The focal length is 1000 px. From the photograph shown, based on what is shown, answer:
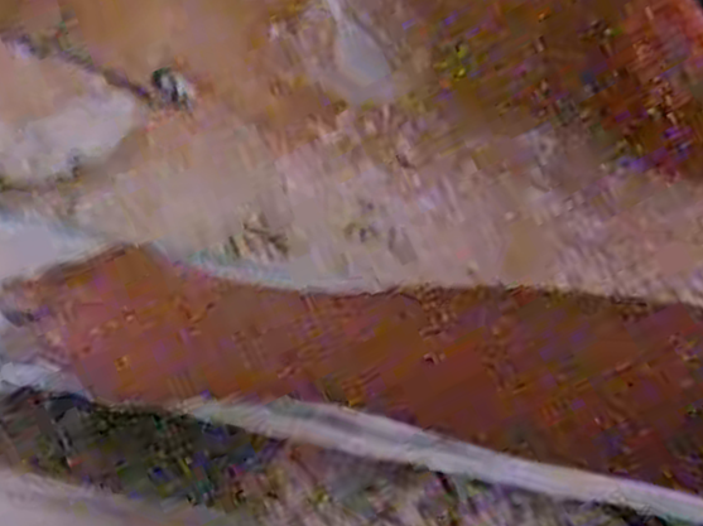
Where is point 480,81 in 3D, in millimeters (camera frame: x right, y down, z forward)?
(100, -142, 794)

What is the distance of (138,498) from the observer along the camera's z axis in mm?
639

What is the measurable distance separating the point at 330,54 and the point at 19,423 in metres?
0.381

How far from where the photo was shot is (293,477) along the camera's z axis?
0.672m

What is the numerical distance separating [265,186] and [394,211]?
104 mm

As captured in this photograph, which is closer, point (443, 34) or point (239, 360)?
point (239, 360)

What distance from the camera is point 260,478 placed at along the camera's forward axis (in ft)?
2.181

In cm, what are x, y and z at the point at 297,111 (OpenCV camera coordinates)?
(-4.4, -12.2, 80.2)

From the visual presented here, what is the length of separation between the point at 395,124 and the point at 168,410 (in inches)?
11.93

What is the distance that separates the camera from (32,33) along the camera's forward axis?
31.79 inches

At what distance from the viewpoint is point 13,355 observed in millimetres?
637

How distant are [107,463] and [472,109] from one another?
1.285 ft

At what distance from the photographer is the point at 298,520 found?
659 millimetres

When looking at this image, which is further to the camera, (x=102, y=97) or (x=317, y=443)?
(x=102, y=97)

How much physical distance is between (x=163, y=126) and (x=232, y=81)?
75 millimetres

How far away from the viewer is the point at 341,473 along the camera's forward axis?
0.683 meters

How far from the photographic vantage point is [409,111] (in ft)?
2.672

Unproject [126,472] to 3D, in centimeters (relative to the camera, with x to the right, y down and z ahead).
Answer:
(-14.5, 13.6, 64.1)

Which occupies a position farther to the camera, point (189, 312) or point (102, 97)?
point (102, 97)

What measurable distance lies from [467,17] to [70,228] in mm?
345

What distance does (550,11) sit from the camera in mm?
748
